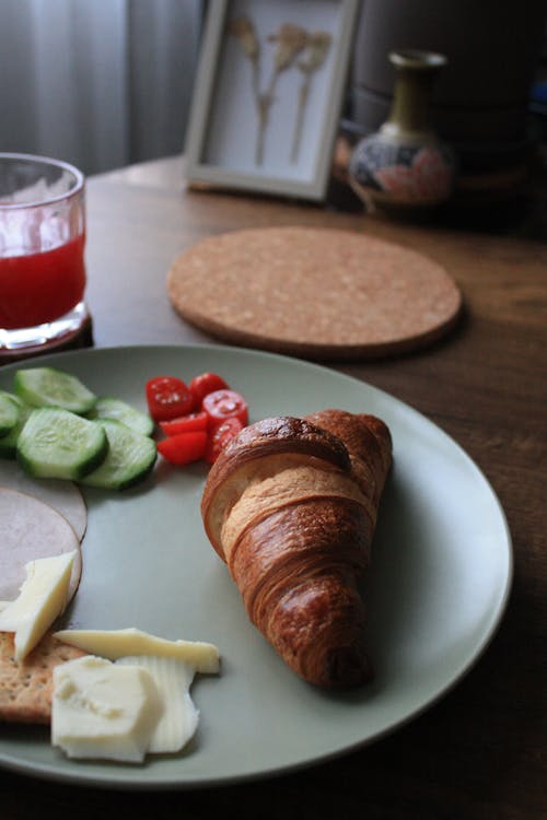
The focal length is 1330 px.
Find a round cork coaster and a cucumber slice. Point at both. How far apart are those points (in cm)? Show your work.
Round cork coaster: at (314, 293), depth ≈ 82.6 cm
Cucumber slice: at (60, 444), depth ≈ 62.0 cm
Difference across the image ≈ 15.3 cm
Depth difference = 82.6 - 62.0 = 20.6 cm
Distance = sqrt(difference across the image^2 + depth difference^2) = sqrt(15.3^2 + 20.6^2) = 25.7 cm
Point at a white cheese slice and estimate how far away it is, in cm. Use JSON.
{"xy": [142, 645], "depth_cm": 51.8}
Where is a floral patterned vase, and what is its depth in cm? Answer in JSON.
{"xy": [406, 144], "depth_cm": 96.3}
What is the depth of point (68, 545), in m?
0.575
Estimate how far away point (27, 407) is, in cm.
65.2
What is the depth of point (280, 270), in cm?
85.8
